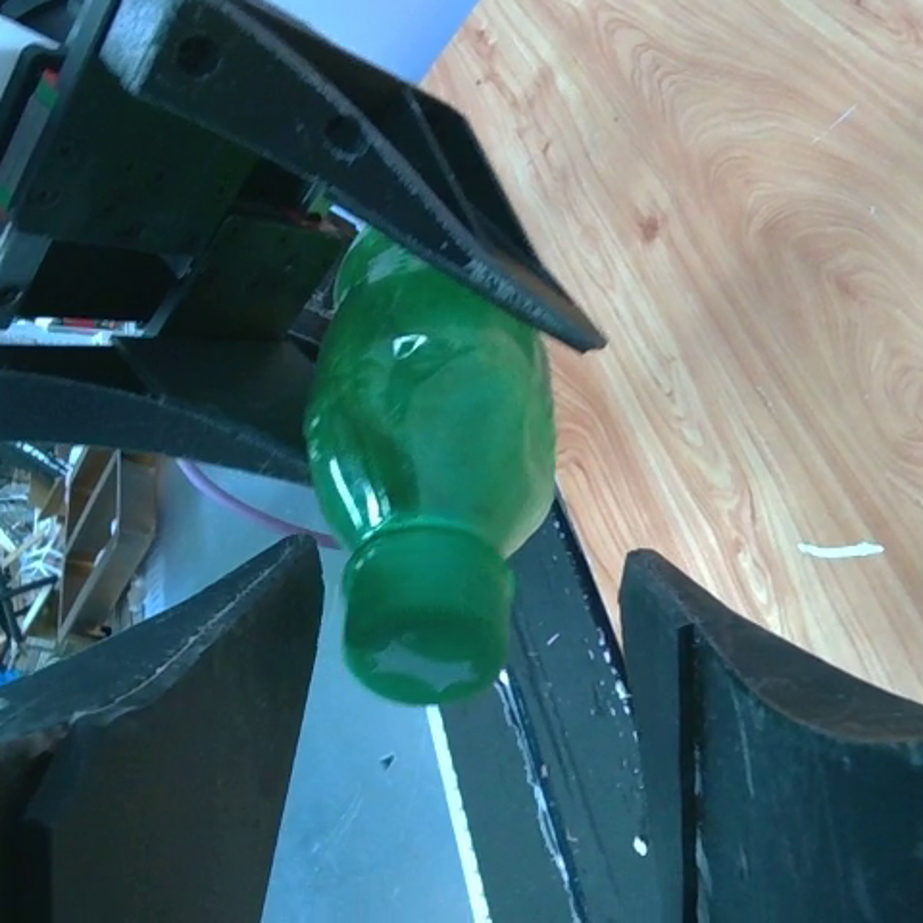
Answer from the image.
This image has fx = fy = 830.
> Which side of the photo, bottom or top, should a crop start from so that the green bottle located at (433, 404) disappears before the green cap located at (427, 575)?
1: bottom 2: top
2
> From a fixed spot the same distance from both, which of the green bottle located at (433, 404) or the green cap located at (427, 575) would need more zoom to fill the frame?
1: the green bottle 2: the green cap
2
